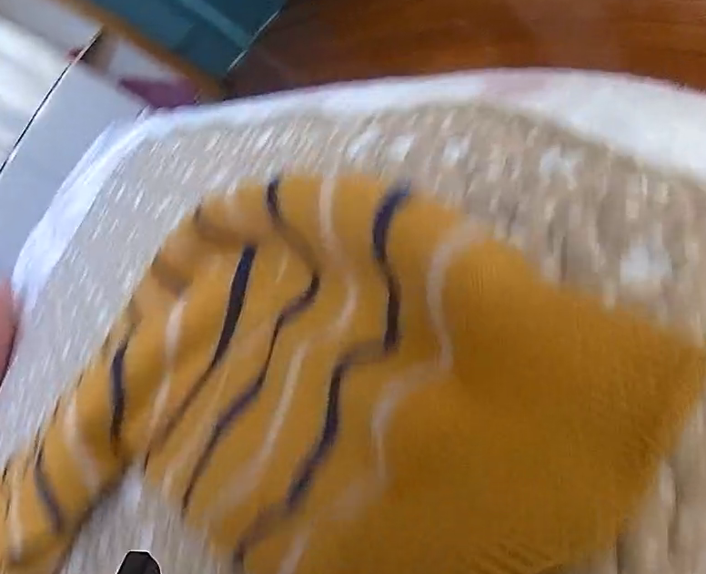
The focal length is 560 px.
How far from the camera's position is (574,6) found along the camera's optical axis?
3.754ft

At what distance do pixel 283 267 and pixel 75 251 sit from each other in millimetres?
461

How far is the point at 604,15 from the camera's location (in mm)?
1060

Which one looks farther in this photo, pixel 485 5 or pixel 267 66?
pixel 267 66

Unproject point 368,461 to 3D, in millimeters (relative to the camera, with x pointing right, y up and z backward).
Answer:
(3, -35, -110)

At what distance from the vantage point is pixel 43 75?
1.86 m

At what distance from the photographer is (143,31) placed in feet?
8.98

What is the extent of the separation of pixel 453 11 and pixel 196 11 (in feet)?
6.30

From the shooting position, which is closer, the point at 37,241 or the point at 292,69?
the point at 37,241

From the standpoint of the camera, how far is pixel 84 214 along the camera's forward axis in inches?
25.08

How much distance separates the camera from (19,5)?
2101 millimetres

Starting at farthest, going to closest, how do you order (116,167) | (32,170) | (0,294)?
(32,170) > (0,294) > (116,167)

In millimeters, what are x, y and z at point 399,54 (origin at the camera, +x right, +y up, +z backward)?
(162, 726, -1630)

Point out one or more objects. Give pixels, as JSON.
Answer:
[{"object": "wooden floor", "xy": [690, 20]}]

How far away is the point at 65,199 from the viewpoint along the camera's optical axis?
1004 millimetres

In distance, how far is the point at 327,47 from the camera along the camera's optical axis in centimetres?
212.0

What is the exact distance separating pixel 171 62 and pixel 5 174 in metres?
1.19

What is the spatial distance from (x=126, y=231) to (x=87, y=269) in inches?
3.16
